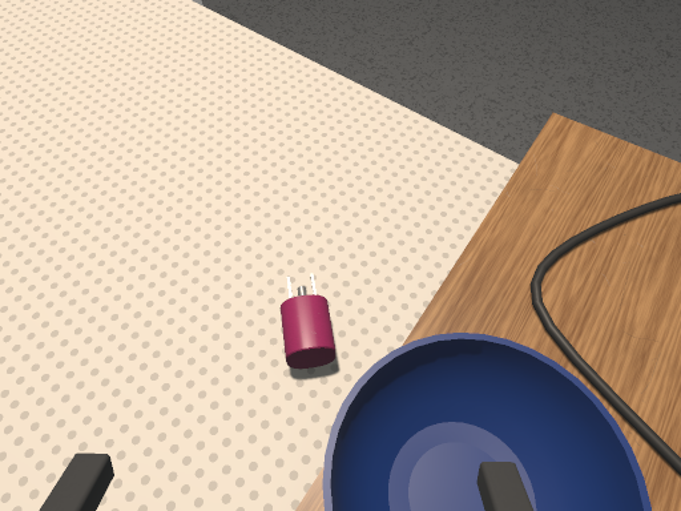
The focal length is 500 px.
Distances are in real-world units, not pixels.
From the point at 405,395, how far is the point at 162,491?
0.119m

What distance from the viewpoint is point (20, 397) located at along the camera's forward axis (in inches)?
9.84

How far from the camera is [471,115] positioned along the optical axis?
174.1cm

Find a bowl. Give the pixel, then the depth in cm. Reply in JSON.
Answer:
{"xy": [471, 418], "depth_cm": 23.6}

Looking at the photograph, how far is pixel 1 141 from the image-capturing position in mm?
350

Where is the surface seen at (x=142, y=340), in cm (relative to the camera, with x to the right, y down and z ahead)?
(-10.7, 4.6, 26.7)

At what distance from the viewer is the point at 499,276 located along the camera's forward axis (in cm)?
28.8

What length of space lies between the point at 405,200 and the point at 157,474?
0.684 ft

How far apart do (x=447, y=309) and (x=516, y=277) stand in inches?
1.87

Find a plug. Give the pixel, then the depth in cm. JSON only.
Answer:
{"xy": [307, 329], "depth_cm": 24.3}

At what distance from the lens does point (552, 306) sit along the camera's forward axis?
277 millimetres

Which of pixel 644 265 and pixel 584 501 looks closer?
pixel 584 501

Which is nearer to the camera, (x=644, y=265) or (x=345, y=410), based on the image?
(x=345, y=410)

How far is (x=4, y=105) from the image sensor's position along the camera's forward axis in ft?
1.217

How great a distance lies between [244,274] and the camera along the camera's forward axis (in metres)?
0.290

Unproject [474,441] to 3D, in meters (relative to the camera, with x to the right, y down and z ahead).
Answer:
(0.063, 0.087, 0.233)

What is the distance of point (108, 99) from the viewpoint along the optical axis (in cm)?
37.6

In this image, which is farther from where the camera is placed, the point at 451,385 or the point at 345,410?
the point at 451,385

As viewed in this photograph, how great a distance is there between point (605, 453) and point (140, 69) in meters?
0.402
